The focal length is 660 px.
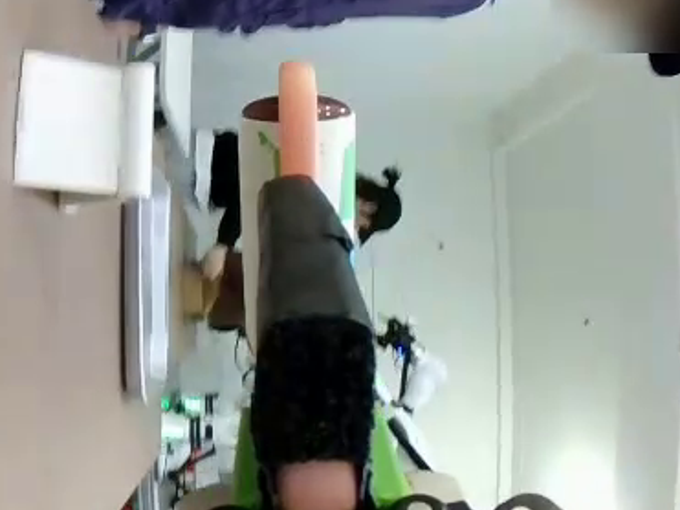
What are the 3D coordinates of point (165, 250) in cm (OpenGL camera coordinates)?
(-32.0, 0.9, -118.9)

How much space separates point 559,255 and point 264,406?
4.017 metres

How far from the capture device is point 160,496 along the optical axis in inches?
91.41

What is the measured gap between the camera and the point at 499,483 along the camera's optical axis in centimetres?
437.6

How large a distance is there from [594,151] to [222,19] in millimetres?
3118

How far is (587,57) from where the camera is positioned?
359.0 centimetres

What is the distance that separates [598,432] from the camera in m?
3.248

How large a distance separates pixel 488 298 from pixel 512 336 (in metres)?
0.336

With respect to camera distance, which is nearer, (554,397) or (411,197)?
(554,397)

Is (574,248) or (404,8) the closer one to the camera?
(404,8)

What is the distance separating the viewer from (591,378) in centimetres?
339.2

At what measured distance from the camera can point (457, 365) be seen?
14.913 feet

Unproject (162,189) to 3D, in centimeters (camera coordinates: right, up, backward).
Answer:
(-32.2, 12.0, -116.8)

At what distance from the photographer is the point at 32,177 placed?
1.484 feet

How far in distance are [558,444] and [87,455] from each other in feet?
11.657

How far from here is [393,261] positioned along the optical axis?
4696mm

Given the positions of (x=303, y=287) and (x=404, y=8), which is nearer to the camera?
(x=303, y=287)

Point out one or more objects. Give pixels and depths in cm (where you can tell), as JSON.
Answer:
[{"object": "stand", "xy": [79, 127], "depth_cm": 48.0}, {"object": "lint roller", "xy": [299, 149]}]
